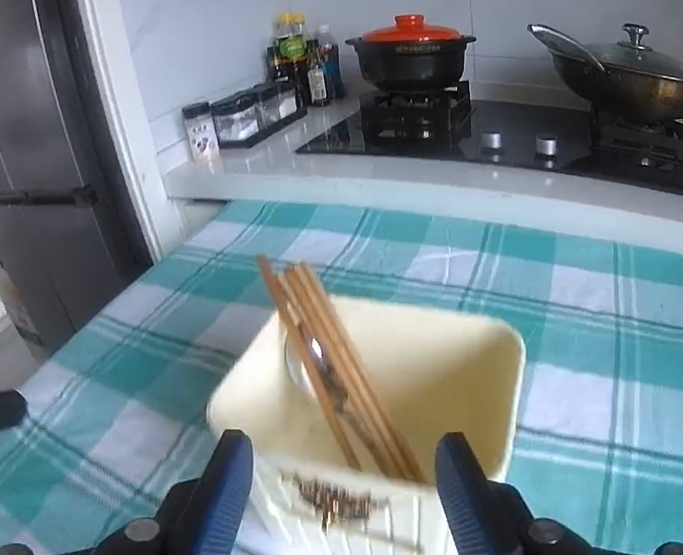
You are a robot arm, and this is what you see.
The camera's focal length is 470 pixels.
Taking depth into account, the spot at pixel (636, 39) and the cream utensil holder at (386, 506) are 33 inches apart.
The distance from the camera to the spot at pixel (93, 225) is 37 inches.
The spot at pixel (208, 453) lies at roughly 14 inches from the camera.
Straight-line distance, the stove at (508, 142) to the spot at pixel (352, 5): 25 inches.
